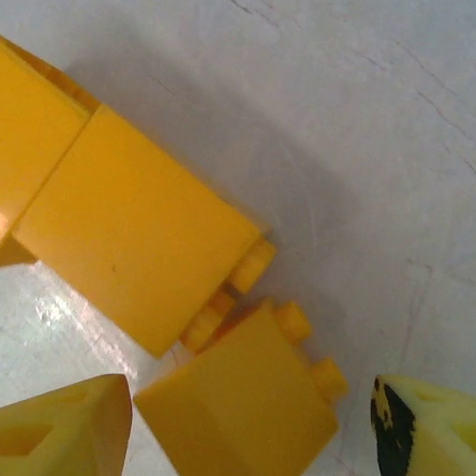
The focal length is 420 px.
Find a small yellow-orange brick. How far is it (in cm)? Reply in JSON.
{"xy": [226, 435], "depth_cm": 7.8}
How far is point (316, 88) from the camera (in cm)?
10.2
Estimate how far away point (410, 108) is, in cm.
9.9
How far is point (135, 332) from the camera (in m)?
0.08
